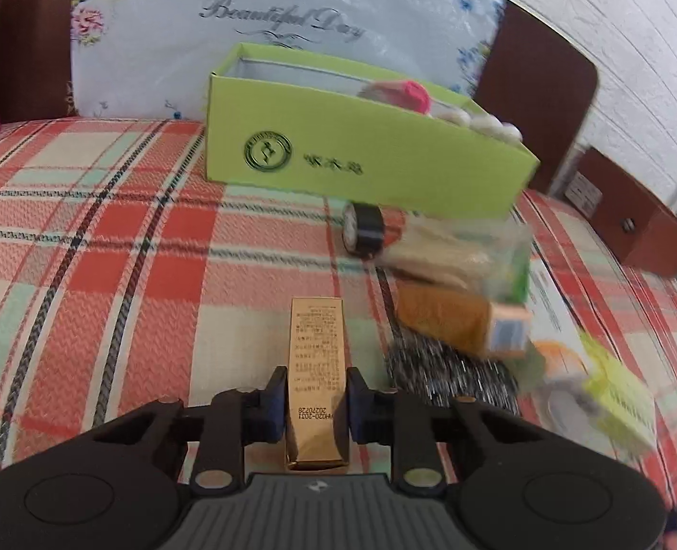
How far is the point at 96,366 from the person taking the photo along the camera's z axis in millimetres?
138

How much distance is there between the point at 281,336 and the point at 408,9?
1.194 ft

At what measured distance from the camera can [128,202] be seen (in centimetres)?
22.0

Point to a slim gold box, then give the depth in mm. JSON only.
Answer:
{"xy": [317, 372], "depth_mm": 130}

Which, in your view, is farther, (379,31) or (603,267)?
(603,267)

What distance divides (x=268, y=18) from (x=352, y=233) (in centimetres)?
26.3

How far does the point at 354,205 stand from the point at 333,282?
0.06 meters

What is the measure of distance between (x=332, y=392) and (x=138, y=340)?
0.10 metres

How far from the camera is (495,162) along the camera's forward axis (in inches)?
10.75

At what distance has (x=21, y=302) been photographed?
5.56 inches

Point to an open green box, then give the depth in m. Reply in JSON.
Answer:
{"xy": [351, 158], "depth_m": 0.262}

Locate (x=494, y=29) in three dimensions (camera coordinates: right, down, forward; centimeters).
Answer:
(19.3, -29.8, 32.4)

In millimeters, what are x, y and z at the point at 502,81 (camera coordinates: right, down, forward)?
(214, -250, 374)

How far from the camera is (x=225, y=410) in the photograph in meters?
0.08

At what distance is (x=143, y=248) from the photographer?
19.6cm

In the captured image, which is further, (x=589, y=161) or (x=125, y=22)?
(x=589, y=161)

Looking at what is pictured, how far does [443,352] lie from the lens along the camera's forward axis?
0.16m

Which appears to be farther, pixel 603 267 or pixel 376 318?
pixel 603 267

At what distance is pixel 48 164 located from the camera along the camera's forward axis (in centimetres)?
22.8
